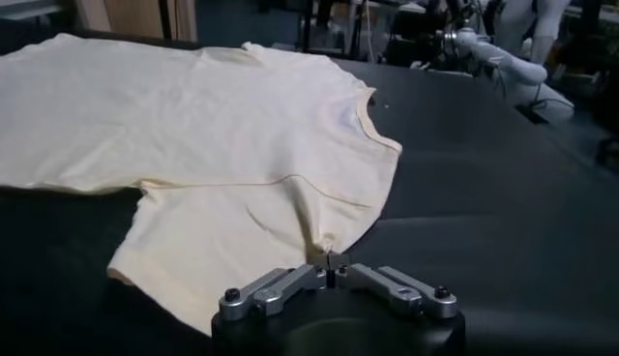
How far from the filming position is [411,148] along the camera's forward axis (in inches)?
15.33

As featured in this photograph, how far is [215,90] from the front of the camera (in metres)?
0.460

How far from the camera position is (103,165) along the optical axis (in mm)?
293

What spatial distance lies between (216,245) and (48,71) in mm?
439

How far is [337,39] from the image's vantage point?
3810 mm

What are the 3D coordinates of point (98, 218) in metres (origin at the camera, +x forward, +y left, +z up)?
(0.249, 0.169, -0.027)

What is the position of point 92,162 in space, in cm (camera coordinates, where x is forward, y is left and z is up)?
(29.7, 20.7, 2.0)

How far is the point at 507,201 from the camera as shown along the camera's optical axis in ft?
1.056

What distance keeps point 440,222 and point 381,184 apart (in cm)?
6.6

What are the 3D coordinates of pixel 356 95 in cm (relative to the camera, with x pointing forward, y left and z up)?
(49.0, -6.9, 13.6)

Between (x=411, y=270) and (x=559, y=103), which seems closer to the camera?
(x=411, y=270)

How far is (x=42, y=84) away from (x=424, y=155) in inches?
19.99

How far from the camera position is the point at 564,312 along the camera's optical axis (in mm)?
224

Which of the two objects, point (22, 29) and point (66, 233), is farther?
point (22, 29)

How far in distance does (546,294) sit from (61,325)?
1.065ft

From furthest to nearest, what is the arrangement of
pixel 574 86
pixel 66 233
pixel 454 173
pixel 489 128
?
pixel 574 86, pixel 489 128, pixel 454 173, pixel 66 233

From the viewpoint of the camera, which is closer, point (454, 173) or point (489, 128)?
point (454, 173)

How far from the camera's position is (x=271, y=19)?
4.902 m

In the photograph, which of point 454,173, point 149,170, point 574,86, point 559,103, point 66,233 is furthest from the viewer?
point 574,86

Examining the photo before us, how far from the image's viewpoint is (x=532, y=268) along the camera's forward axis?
0.254m

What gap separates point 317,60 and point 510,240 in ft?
1.567

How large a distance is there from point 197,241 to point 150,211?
5.0 centimetres

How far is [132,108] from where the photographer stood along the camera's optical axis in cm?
39.2
